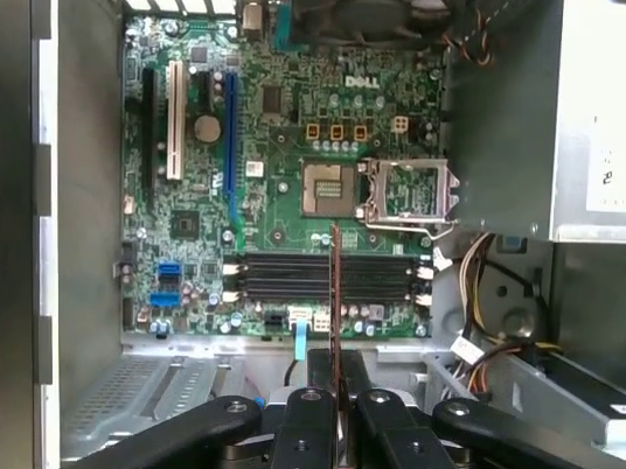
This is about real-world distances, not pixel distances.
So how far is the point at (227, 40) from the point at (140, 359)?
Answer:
0.254 m
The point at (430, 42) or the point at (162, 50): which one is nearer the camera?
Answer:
the point at (430, 42)
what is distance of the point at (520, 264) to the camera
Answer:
0.389 m
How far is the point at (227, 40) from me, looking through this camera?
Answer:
0.348 m
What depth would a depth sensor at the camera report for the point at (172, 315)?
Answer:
0.359 m
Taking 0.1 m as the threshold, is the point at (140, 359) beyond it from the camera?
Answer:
yes
